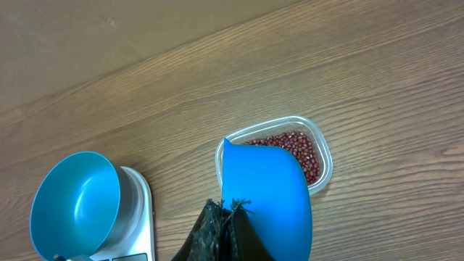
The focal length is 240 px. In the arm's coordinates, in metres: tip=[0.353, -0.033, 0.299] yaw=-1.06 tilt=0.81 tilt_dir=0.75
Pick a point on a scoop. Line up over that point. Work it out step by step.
Scoop: at (264, 196)
Where the gripper would land: (277, 215)
Offset right in the picture: about 0.016 m, ignoring height (the point only appears left of the landing spot because of the viewpoint)
Offset up in the picture: about 0.007 m
Picture right, in the arm's axes = (cos(yaw), sin(yaw)) = (cos(-1.06), sin(-1.06)) = (0.489, -0.872)
Picture up, in the arm's axes = (-sin(yaw), cos(yaw)) = (0.872, 0.489)
Move = offset right * picture right + offset up * picture up = 0.016 * (0.489, -0.872) + 0.007 * (0.872, 0.489) = (0.014, -0.011) m
Goal = tip + move = (0.353, -0.033) + (0.014, -0.011) = (0.367, -0.044) m
Distance to move = sqrt(0.014^2 + (-0.011)^2) = 0.018 m
Already lined up (within 0.02 m)? 0.018 < 0.02, so yes
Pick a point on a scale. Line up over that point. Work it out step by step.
Scale: at (141, 210)
Where the gripper would land: (277, 215)
Offset right in the picture: about -0.230 m
Offset up in the picture: about 0.007 m
Picture right, in the arm's axes = (cos(yaw), sin(yaw)) = (cos(-1.06), sin(-1.06)) = (0.489, -0.872)
Picture up, in the arm's axes = (-sin(yaw), cos(yaw)) = (0.872, 0.489)
Move = offset right * picture right + offset up * picture up = -0.230 * (0.489, -0.872) + 0.007 * (0.872, 0.489) = (-0.106, 0.204) m
Goal = tip + move = (0.353, -0.033) + (-0.106, 0.204) = (0.247, 0.171) m
Distance to move = sqrt((-0.106)^2 + 0.204^2) = 0.230 m
Already lined up (within 0.02 m)? 0.230 >= 0.02, so no
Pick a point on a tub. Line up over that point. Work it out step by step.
Tub: at (327, 163)
Where the gripper would land: (277, 215)
Offset right in the picture: about 0.075 m
Offset up in the picture: about 0.067 m
Picture right, in the arm's axes = (cos(yaw), sin(yaw)) = (cos(-1.06), sin(-1.06)) = (0.489, -0.872)
Picture up, in the arm's axes = (-sin(yaw), cos(yaw)) = (0.872, 0.489)
Move = offset right * picture right + offset up * picture up = 0.075 * (0.489, -0.872) + 0.067 * (0.872, 0.489) = (0.095, -0.033) m
Goal = tip + move = (0.353, -0.033) + (0.095, -0.033) = (0.448, -0.066) m
Distance to move = sqrt(0.095^2 + (-0.033)^2) = 0.101 m
Already lined up (within 0.02 m)? 0.101 >= 0.02, so no
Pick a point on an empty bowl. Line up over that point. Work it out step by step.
Empty bowl: at (72, 203)
Where the gripper would land: (277, 215)
Offset right in the picture: about -0.361 m
Offset up in the picture: about 0.019 m
Picture right, in the arm's axes = (cos(yaw), sin(yaw)) = (cos(-1.06), sin(-1.06)) = (0.489, -0.872)
Picture up, in the arm's axes = (-sin(yaw), cos(yaw)) = (0.872, 0.489)
Move = offset right * picture right + offset up * picture up = -0.361 * (0.489, -0.872) + 0.019 * (0.872, 0.489) = (-0.160, 0.324) m
Goal = tip + move = (0.353, -0.033) + (-0.160, 0.324) = (0.193, 0.291) m
Distance to move = sqrt((-0.160)^2 + 0.324^2) = 0.361 m
Already lined up (within 0.02 m)? 0.361 >= 0.02, so no
